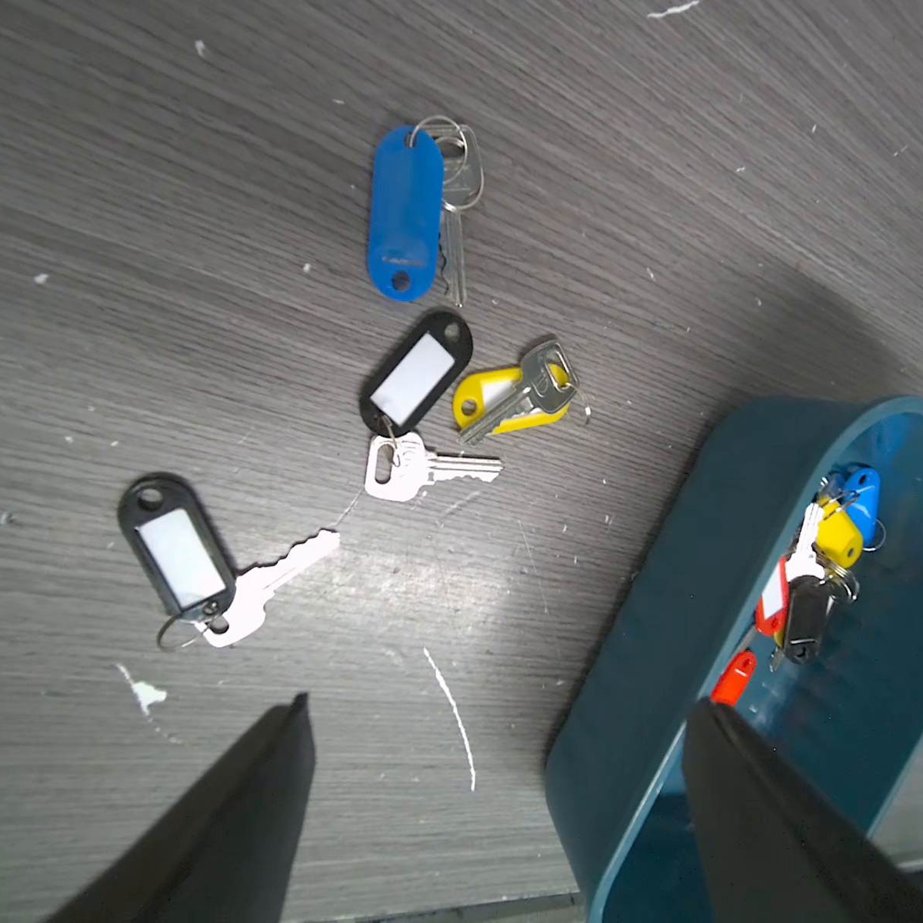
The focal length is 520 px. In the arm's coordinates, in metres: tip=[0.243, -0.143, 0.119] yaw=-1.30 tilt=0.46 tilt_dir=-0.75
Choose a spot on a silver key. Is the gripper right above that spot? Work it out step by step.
Silver key: at (416, 469)
Spot straight below the gripper: (373, 526)
Gap right in the image ≈ 0.017 m
Gap up in the image ≈ 0.019 m
Image right, in the arm's axes = (cos(yaw), sin(yaw)) = (cos(-1.30), sin(-1.30)) = (0.267, -0.964)
Image up, in the arm's axes = (-sin(yaw), cos(yaw)) = (0.964, 0.267)
Move = gap right × image right + gap up × image up = 0.017 × (0.267, -0.964) + 0.019 × (0.964, 0.267) = (0.023, -0.011) m
Target = tip + move = (0.243, -0.143) + (0.023, -0.011) = (0.266, -0.154) m
Distance to move = √(0.023² + (-0.011)²) = 0.025 m
Lined up (within 0.02 m)? 0.025 ≥ 0.02, so no
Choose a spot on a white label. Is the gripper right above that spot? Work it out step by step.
White label: at (426, 363)
Spot straight below the gripper: (373, 526)
Gap right in the image ≈ 0.021 m
Gap up in the image ≈ 0.056 m
Image right, in the arm's axes = (cos(yaw), sin(yaw)) = (cos(-1.30), sin(-1.30)) = (0.267, -0.964)
Image up, in the arm's axes = (-sin(yaw), cos(yaw)) = (0.964, 0.267)
Move = gap right × image right + gap up × image up = 0.021 × (0.267, -0.964) + 0.056 × (0.964, 0.267) = (0.060, -0.005) m
Target = tip + move = (0.243, -0.143) + (0.060, -0.005) = (0.303, -0.148) m
Distance to move = √(0.060² + (-0.005)²) = 0.060 m
Lined up (within 0.02 m)? 0.060 ≥ 0.02, so no
